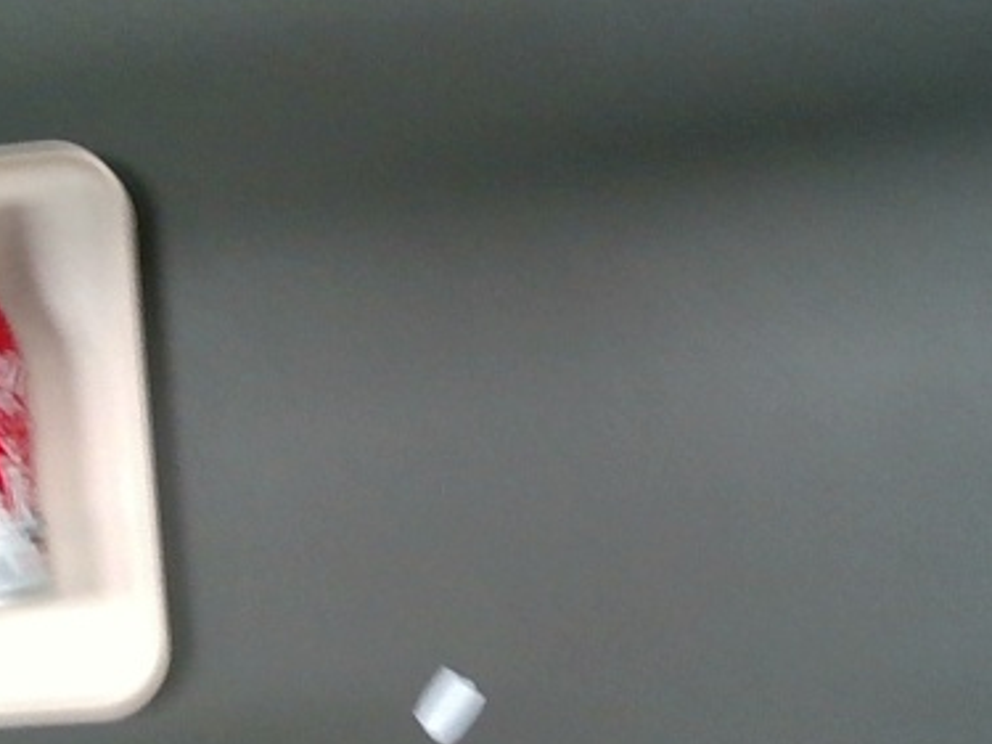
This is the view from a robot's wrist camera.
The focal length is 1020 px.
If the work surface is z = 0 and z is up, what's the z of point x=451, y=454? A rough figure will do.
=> Its height is 0cm.
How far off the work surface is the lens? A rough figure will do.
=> It's 47cm up.
